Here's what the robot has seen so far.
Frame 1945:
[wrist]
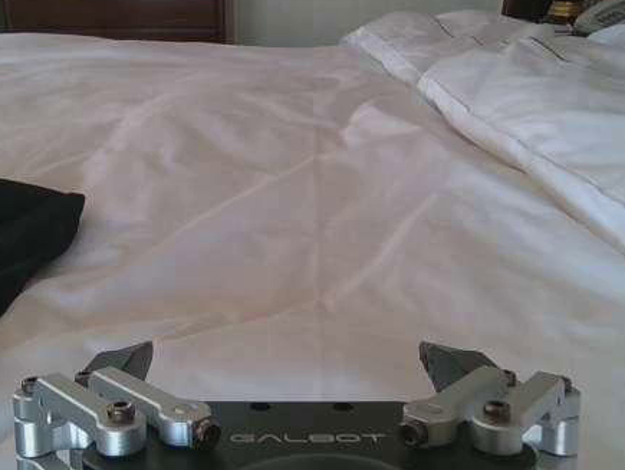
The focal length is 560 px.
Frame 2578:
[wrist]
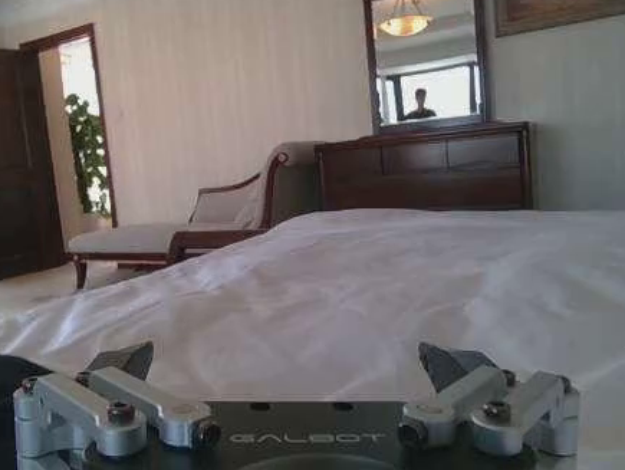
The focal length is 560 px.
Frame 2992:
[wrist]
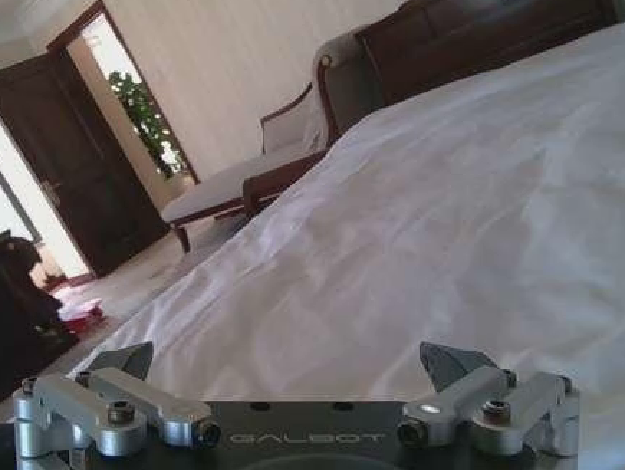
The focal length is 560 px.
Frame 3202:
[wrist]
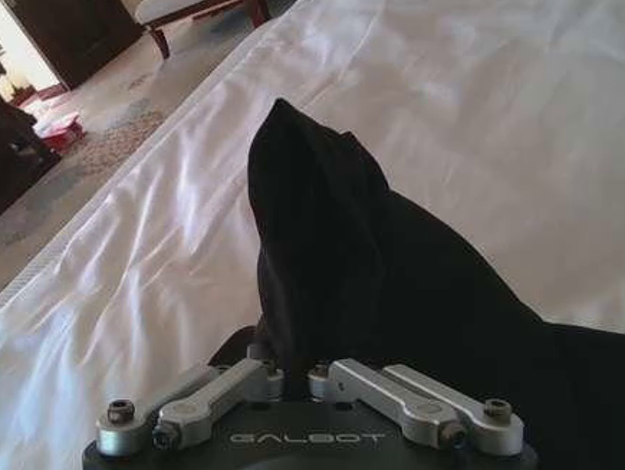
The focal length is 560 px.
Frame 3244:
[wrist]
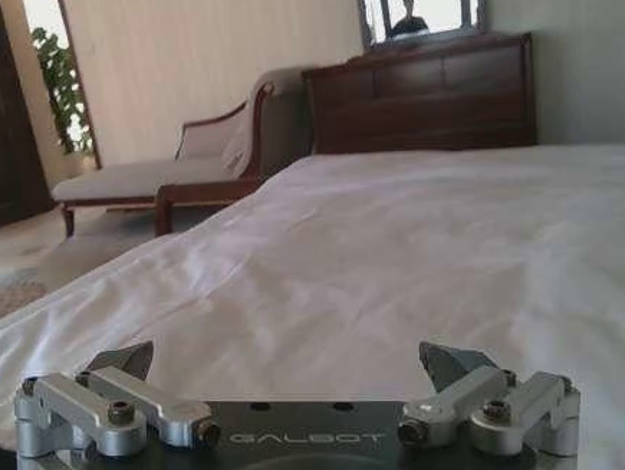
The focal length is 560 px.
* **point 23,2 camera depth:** 456.7 cm.
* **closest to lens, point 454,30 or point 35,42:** Point 454,30.
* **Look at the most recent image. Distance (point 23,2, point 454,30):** 366.4 cm.
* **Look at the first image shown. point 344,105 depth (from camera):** 82.1 cm.
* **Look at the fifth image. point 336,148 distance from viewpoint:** 315.5 cm.
